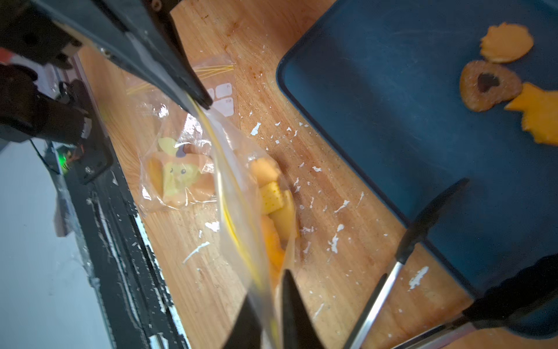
| the blue tray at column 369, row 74 along-axis offset from the fingertips | 21.0 centimeters |
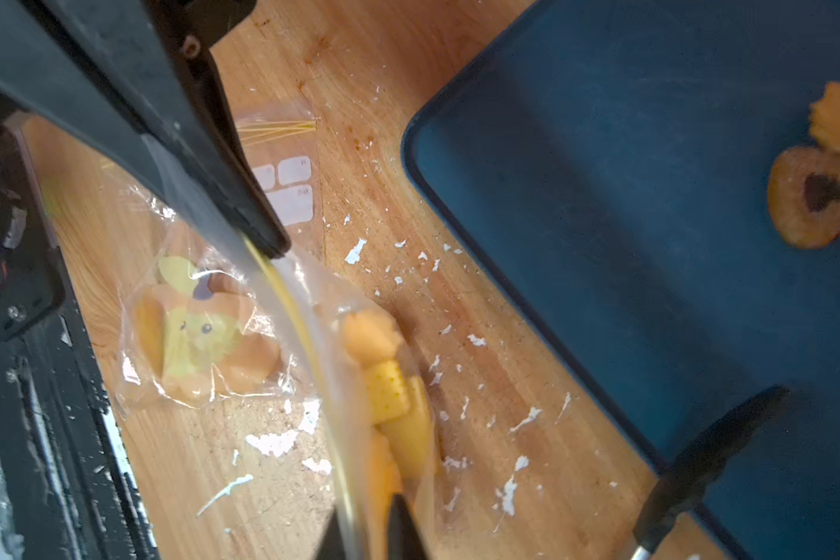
| the blue tray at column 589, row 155 along-axis offset from the fingertips | 20.2 centimeters |
